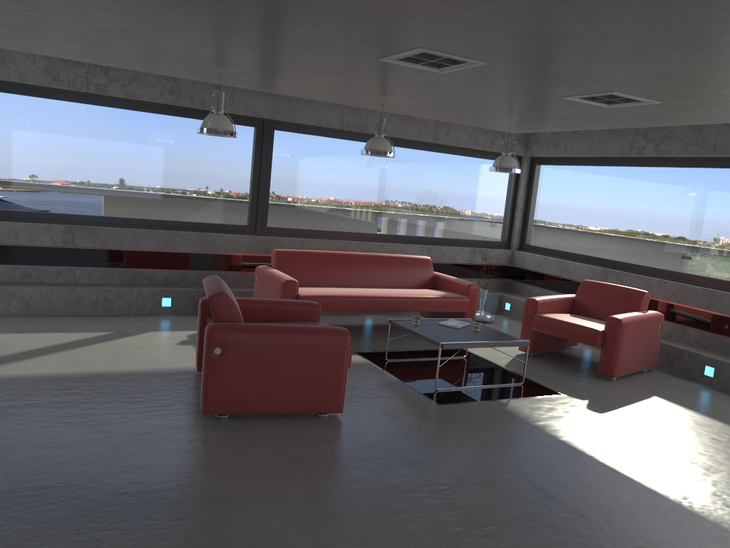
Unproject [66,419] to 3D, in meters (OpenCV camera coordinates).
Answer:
(-1.98, 0.97, 4.19)

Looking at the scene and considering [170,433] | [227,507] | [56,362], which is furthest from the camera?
[56,362]

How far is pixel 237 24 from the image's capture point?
13.0 feet

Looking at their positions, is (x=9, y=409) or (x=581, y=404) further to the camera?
(x=581, y=404)

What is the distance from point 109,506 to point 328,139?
6205mm

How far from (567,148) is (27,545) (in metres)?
8.30

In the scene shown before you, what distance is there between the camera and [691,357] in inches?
272

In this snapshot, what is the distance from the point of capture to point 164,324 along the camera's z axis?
703 cm

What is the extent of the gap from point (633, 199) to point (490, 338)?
12.1ft

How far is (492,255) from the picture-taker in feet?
32.7

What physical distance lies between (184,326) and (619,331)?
4.62 metres

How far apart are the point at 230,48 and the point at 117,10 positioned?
3.18 feet

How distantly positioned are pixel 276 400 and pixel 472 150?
20.3 feet

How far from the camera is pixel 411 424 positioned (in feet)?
15.5

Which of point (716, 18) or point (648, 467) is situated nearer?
point (716, 18)

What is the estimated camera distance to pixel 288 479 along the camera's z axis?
12.0 ft

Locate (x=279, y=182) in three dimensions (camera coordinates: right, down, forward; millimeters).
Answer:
(-1135, -1210, 8353)

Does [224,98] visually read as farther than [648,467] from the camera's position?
Yes

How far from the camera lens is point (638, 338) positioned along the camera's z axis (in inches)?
262

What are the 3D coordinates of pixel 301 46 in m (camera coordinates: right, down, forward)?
(-0.45, -1.59, 4.43)

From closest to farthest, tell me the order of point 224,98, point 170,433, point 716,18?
1. point 716,18
2. point 170,433
3. point 224,98

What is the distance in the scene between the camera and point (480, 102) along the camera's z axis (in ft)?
20.1

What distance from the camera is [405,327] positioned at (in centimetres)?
613
